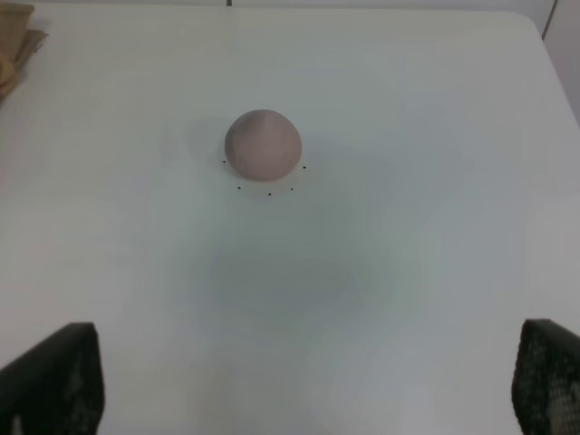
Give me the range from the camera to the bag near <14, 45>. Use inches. Approx. 23.4 in
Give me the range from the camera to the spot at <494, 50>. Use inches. Approx. 26.2 in
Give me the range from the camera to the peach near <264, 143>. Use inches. Approx. 18.4 in
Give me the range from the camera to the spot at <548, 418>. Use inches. Approx. 4.6 in
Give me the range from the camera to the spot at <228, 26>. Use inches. Approx. 26.5 in
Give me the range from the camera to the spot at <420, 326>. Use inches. Approx. 16.5 in
